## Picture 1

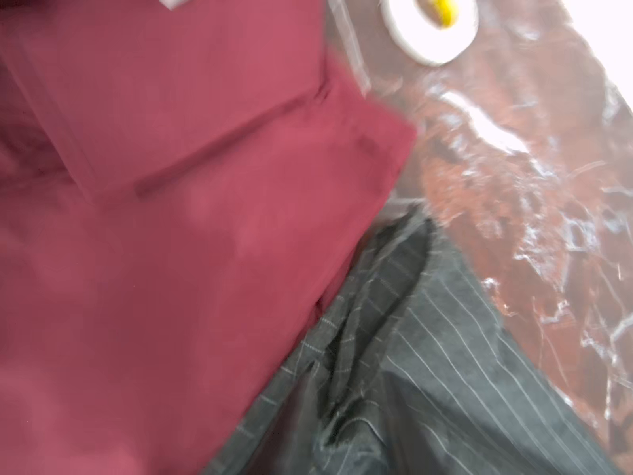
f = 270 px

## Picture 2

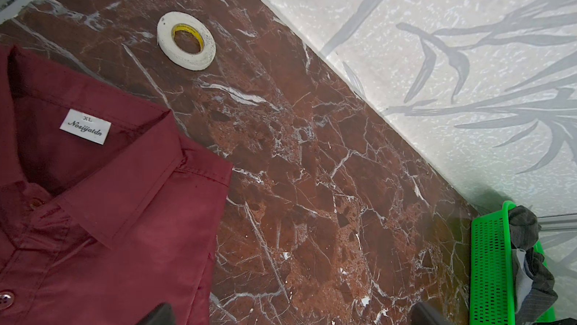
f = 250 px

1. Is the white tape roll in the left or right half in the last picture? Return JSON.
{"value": "left"}
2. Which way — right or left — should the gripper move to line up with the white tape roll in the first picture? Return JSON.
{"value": "right"}
